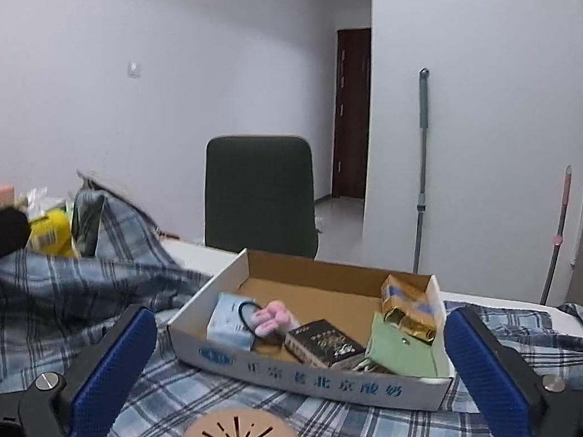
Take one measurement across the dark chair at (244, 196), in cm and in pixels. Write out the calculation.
Physical span ≈ 37.7 cm
Endpoints: (205, 196), (313, 196)
Span in pixels = 313 − 205 = 108 px
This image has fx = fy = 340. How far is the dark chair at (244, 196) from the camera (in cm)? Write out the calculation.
Distance from the camera = focal length × physical span / span in pixels = 340 × 37.7 / 108 = 118.7 cm
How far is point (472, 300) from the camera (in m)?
0.414
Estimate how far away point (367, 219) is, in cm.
147.0
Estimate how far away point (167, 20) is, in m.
1.788
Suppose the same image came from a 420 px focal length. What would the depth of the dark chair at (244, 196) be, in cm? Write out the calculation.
Distance from the camera = focal length × physical span / span in pixels = 420 × 37.7 / 108 = 146.6 cm
